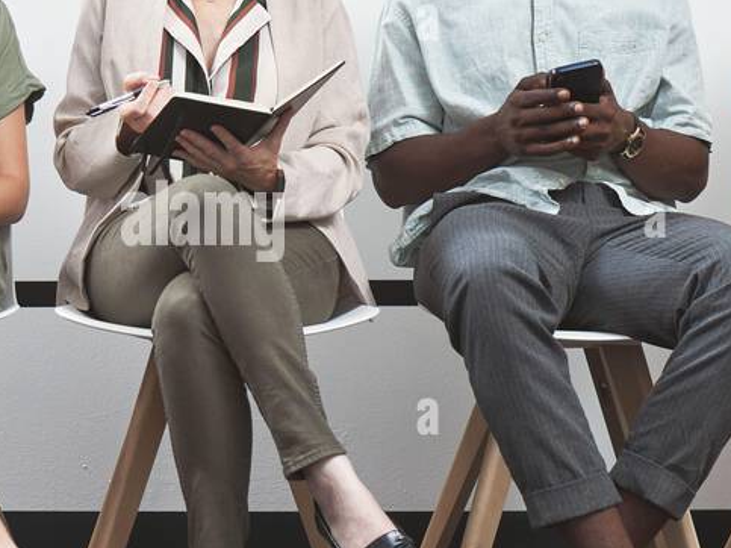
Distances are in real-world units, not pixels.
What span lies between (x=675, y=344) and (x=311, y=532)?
593 mm

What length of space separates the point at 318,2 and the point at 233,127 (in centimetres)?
43

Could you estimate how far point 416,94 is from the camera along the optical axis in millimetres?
2499

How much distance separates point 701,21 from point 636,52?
0.62 metres

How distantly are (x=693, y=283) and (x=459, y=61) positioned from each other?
54 centimetres

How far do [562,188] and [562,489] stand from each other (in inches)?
21.7

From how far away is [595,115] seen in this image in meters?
2.31

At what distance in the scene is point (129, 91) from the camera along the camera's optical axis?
2254mm

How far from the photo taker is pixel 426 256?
2.35 meters

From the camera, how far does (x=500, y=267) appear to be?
2203 mm

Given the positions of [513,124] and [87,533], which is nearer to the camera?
[513,124]

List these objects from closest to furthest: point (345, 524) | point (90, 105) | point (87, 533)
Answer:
point (345, 524) < point (90, 105) < point (87, 533)

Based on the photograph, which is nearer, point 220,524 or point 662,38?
point 220,524

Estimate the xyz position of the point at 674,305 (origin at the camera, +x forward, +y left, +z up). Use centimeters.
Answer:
(227, -44, -5)

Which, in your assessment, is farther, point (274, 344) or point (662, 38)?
point (662, 38)

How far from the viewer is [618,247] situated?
2379mm

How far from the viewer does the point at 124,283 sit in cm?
224

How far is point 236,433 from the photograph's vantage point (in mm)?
2147

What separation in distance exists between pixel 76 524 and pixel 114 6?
3.52 feet

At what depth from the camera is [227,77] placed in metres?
2.42

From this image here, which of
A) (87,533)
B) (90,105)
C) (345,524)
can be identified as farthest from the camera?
(87,533)

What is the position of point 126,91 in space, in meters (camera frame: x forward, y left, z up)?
(2.24, 0.35, 0.27)

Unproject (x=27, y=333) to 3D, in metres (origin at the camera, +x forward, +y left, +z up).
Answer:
(2.96, 0.66, -0.12)
